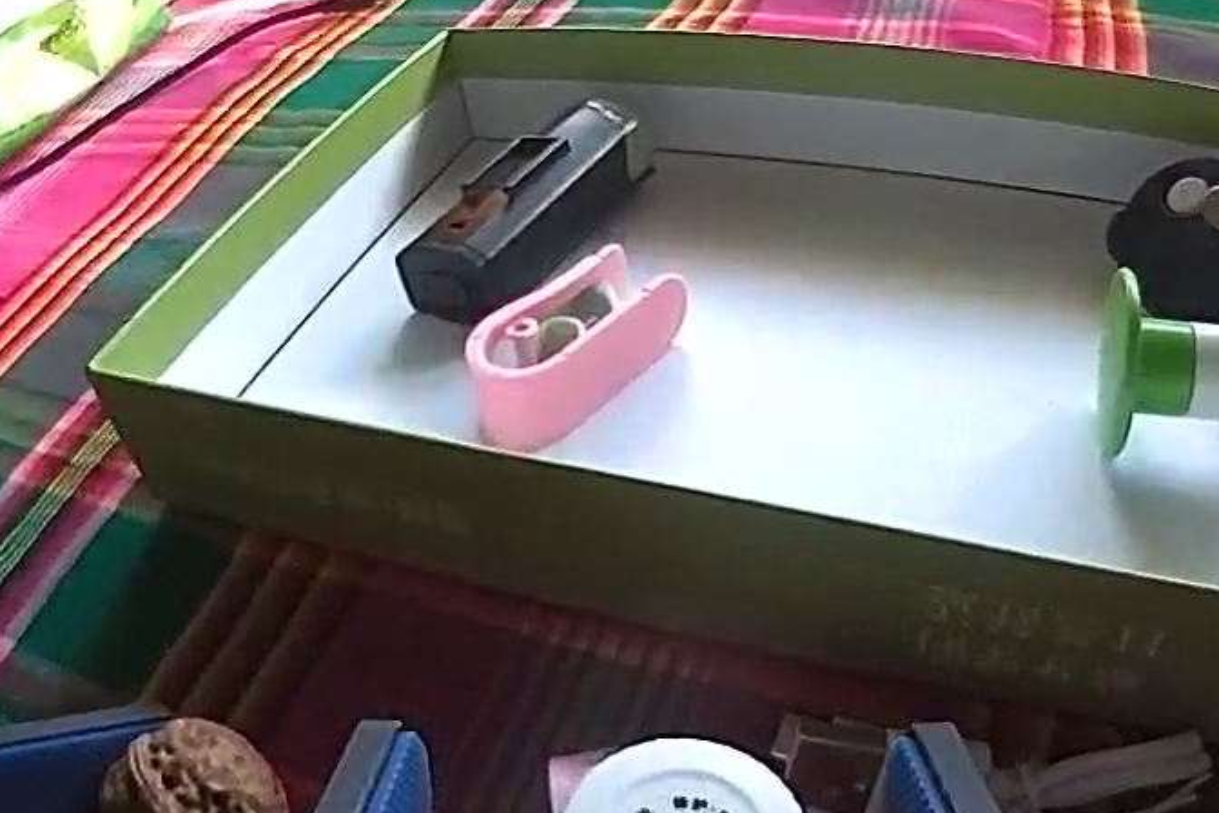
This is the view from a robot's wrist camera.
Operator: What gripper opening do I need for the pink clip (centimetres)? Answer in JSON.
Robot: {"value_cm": 2.6}
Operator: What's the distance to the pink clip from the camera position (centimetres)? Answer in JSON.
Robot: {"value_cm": 20.2}
